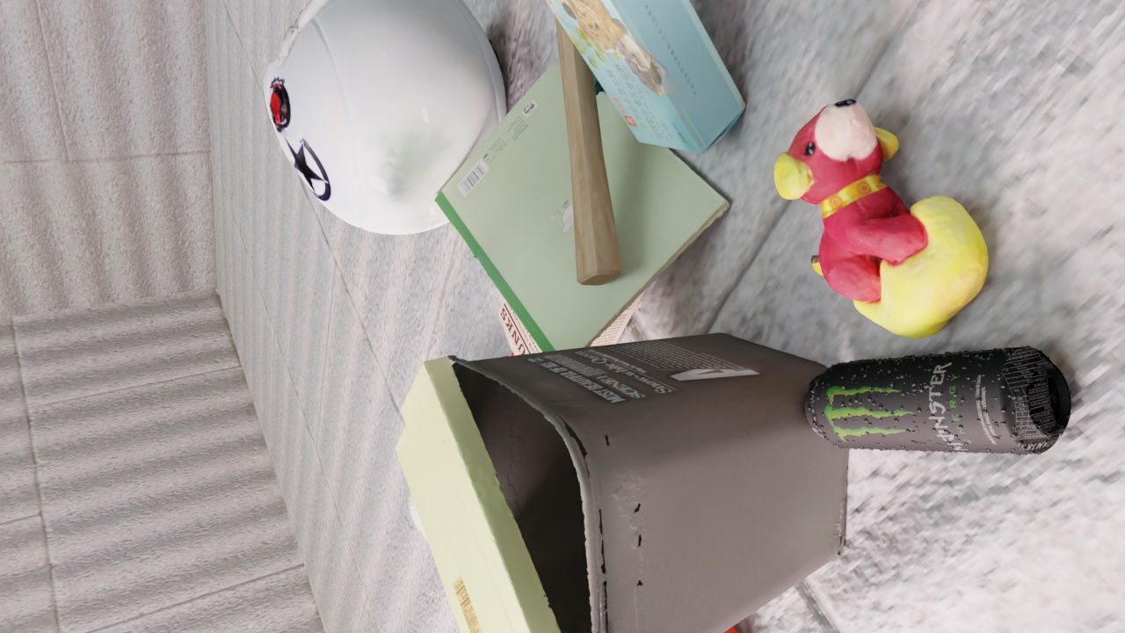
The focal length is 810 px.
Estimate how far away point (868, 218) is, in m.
0.421
